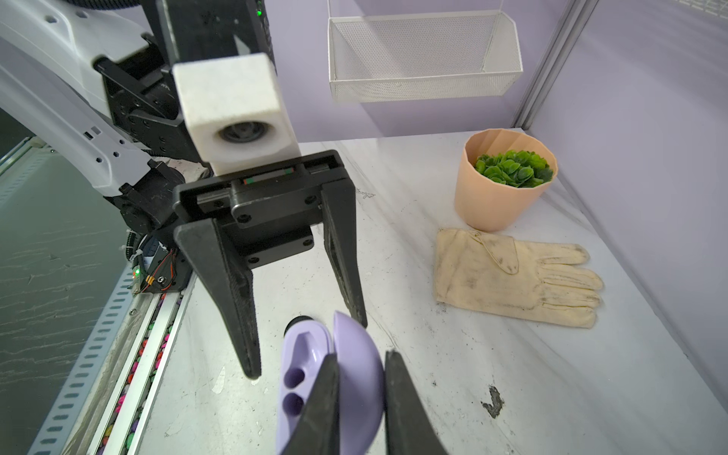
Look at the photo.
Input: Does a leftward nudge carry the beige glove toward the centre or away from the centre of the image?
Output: toward the centre
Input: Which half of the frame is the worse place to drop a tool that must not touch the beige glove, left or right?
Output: right
